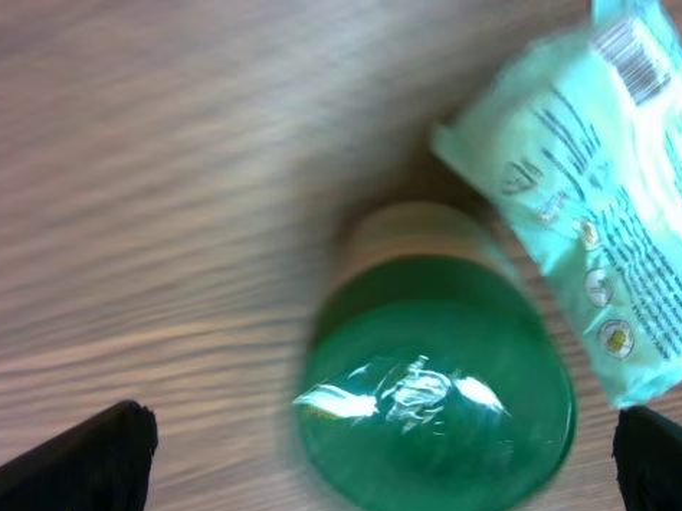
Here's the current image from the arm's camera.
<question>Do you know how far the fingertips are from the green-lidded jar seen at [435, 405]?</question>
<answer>That's about 10 mm.</answer>
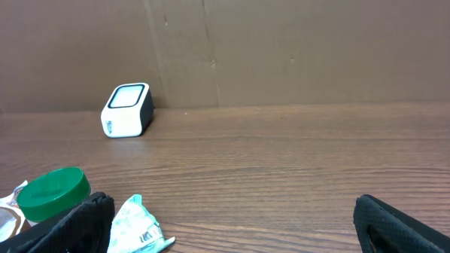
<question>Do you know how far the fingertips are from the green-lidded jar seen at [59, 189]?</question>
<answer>That's about 275 mm.</answer>
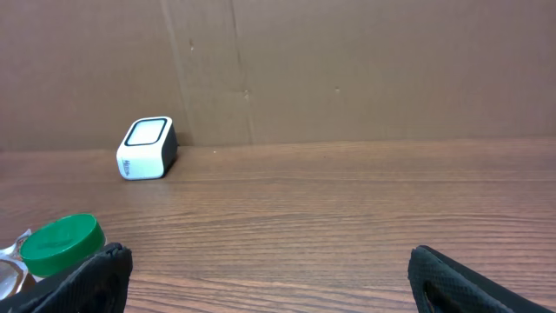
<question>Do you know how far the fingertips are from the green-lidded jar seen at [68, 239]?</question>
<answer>That's about 275 mm.</answer>
